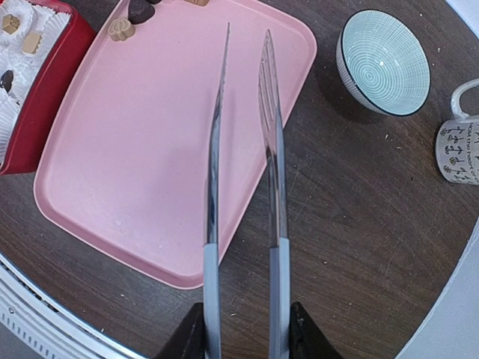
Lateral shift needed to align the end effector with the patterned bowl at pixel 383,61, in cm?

right by 16

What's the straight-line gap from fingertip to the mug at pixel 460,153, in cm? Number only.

29

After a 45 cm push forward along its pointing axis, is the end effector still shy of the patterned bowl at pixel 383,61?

no

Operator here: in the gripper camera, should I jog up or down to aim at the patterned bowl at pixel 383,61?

up

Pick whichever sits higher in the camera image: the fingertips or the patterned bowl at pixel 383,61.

the patterned bowl at pixel 383,61

